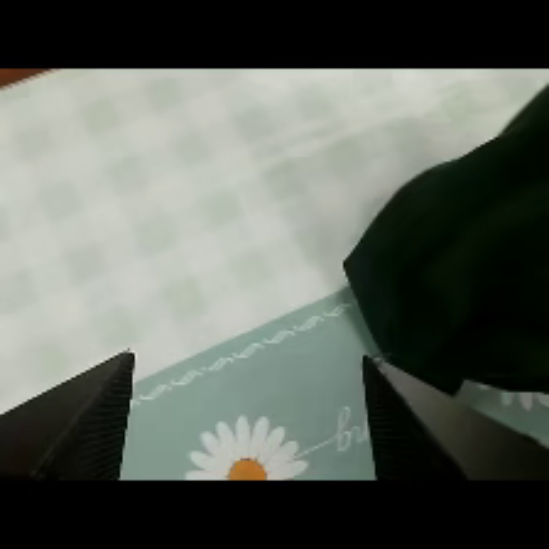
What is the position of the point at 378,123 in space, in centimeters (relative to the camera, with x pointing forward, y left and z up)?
(66.7, -13.9, 18.1)

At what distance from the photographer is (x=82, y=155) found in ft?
2.095

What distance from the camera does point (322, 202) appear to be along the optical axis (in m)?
0.640

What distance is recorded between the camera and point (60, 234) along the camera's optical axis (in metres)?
0.616

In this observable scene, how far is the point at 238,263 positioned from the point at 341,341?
13.4 cm

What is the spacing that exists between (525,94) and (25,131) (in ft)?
1.871

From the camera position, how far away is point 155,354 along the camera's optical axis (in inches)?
23.23

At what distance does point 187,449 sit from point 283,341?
0.464 ft

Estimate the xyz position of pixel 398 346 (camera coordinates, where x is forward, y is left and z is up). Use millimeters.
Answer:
(526, -127, -57)

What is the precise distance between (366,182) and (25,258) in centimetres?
37.2

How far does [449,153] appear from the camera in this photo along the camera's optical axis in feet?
2.175

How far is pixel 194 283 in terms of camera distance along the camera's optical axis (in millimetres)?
610

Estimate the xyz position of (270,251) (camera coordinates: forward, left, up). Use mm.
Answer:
(623, -16, 34)

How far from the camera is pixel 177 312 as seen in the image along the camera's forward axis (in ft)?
1.975

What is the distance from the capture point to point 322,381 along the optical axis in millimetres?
592

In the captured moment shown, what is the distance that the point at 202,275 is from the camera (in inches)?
24.12

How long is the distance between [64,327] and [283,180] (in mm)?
277

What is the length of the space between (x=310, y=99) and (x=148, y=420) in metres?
0.393
